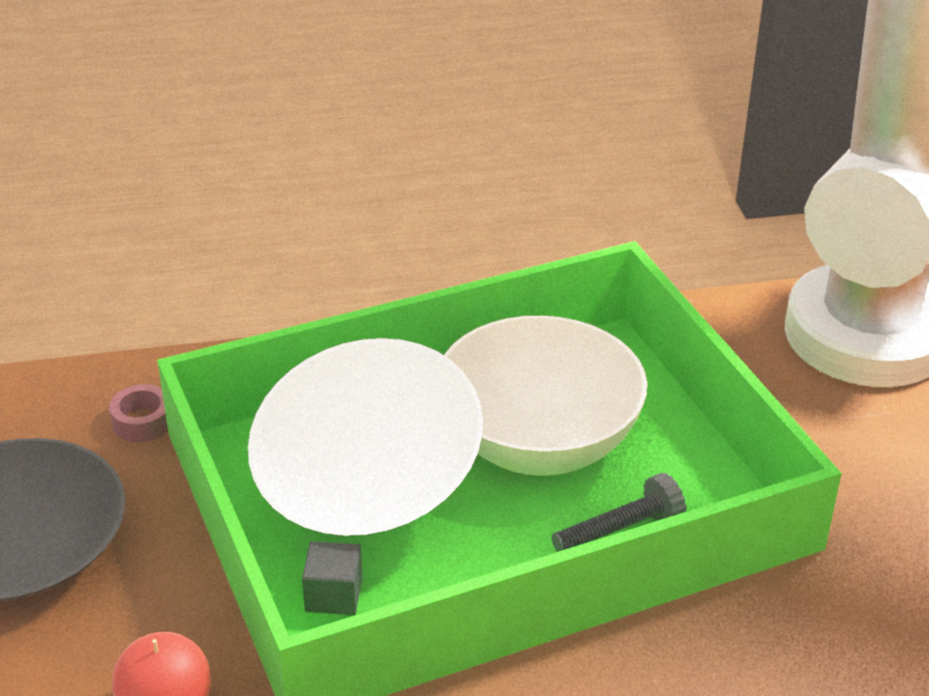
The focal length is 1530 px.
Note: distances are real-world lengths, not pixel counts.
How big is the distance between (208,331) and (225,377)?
5.055 feet

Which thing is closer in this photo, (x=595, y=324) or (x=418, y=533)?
(x=418, y=533)

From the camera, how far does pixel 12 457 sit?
1.129 metres

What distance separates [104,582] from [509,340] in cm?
35.9

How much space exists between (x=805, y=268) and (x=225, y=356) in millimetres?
1872

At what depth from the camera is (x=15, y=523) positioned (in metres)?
1.103

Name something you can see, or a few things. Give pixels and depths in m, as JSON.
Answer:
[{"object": "bolt", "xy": [652, 505], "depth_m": 1.087}, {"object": "bowl", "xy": [365, 436], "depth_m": 1.116}]

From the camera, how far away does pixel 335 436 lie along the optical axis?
1120mm

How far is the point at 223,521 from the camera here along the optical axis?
3.338ft

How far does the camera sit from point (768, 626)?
1.035 metres

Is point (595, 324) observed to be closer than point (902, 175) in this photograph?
No

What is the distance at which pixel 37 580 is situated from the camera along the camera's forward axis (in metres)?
1.061

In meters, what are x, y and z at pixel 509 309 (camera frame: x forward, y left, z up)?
(1.237, -0.036, 0.031)

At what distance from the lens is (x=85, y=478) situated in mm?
1119

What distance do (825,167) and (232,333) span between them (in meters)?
1.160

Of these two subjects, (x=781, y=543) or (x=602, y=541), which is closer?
(x=602, y=541)

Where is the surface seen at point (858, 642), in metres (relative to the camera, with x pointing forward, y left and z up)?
(1.025, -0.264, -0.197)

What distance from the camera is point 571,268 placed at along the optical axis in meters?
1.238
